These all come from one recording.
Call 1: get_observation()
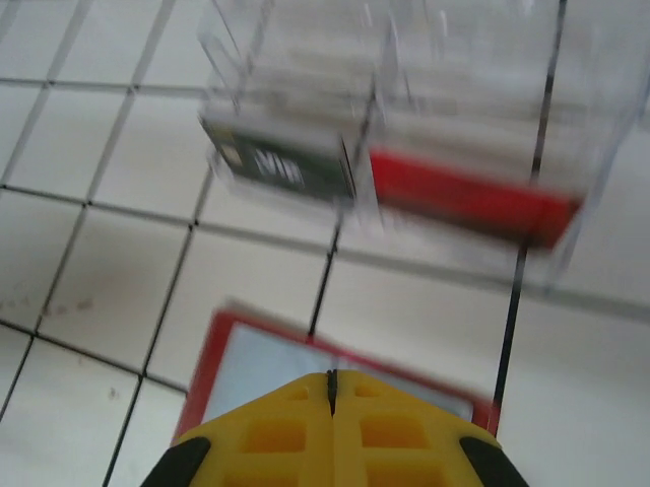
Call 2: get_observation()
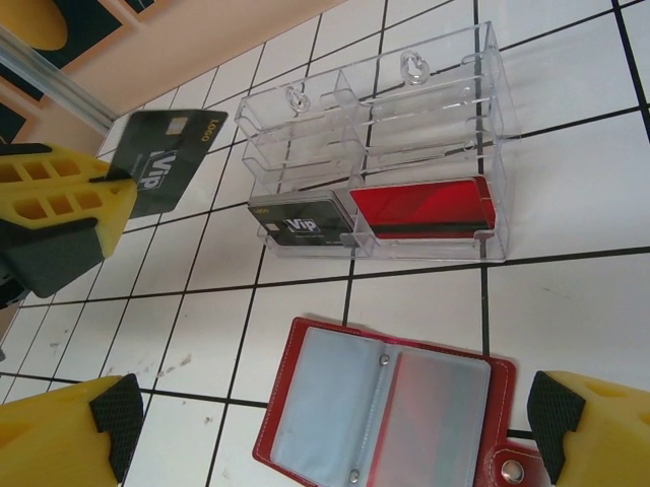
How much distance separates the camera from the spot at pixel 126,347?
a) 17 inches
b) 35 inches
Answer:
a) 17 inches
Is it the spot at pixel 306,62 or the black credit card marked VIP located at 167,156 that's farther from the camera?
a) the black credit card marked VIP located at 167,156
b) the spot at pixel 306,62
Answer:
b) the spot at pixel 306,62
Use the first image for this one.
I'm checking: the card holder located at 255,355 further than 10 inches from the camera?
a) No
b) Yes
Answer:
a) No
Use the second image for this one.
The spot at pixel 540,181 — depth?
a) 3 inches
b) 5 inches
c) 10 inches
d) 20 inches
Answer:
c) 10 inches
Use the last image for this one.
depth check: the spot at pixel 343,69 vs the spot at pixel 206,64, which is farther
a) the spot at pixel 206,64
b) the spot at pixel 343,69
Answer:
a) the spot at pixel 206,64
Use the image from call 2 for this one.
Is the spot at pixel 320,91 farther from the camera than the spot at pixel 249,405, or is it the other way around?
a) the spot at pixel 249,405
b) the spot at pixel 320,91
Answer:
b) the spot at pixel 320,91
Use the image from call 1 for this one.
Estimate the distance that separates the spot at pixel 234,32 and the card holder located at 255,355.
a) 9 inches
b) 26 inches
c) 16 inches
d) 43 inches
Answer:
a) 9 inches
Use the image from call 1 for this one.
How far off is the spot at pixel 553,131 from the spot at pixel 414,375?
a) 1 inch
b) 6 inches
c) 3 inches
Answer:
b) 6 inches
